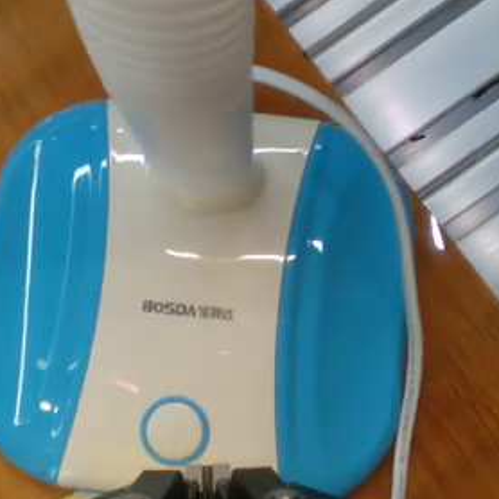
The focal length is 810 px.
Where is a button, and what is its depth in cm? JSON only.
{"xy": [175, 426], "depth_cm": 30.7}
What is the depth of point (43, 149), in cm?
32.7
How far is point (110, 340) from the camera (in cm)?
31.1
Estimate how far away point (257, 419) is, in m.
0.308
